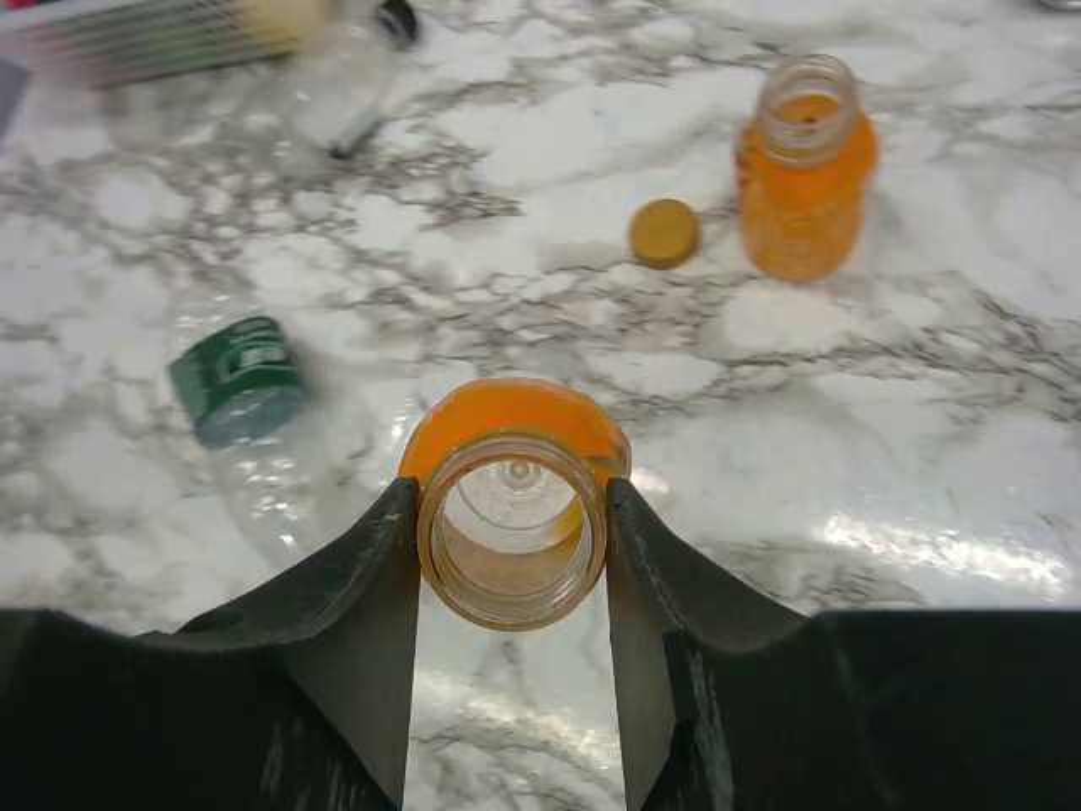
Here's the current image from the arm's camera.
how far is the orange juice bottle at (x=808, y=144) from the camera along each axis (x right, y up, z backward)? give three numbers in cm.
=> (10.6, 10.7, -26.6)
What translation vector, in cm, points from the camera to the green label? Axes: x right, y up, z backward.
=> (-18.3, 2.5, -39.5)
